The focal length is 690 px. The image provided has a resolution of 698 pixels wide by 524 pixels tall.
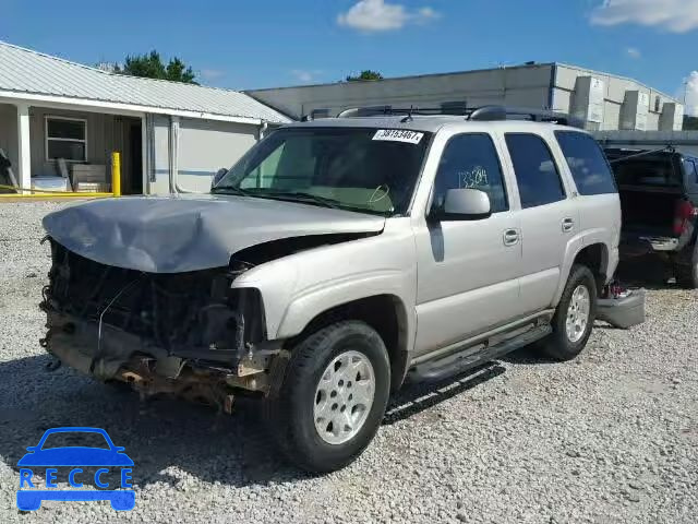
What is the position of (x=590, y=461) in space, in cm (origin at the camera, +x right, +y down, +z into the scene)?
(145, 120, 412)

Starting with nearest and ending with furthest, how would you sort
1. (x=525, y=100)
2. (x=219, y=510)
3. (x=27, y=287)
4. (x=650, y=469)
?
(x=219, y=510) → (x=650, y=469) → (x=27, y=287) → (x=525, y=100)

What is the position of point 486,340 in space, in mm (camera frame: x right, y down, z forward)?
(999, 565, 4965)

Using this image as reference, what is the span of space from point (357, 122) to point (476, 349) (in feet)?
5.97

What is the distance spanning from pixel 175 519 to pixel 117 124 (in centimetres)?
2152

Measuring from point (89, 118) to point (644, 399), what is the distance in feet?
66.8

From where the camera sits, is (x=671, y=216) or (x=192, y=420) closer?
(x=192, y=420)

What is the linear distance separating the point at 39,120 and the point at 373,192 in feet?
62.1

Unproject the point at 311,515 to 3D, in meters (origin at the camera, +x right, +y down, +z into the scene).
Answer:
(-0.19, 1.25, 3.37)

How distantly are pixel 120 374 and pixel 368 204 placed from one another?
5.72 ft

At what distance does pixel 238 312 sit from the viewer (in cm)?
331

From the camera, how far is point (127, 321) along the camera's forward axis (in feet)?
12.2

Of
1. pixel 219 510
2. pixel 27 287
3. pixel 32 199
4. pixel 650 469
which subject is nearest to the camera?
pixel 219 510

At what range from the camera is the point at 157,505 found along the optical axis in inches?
134

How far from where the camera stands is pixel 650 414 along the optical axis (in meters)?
4.96

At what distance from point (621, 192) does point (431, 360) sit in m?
6.83

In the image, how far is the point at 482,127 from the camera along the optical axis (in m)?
4.95

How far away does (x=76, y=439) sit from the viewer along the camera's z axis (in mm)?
4059

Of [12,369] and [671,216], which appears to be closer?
[12,369]

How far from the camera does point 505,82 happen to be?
2481cm

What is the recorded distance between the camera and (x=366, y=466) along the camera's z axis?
3926 mm

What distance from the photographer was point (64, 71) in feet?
68.8

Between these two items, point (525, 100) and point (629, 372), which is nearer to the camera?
point (629, 372)
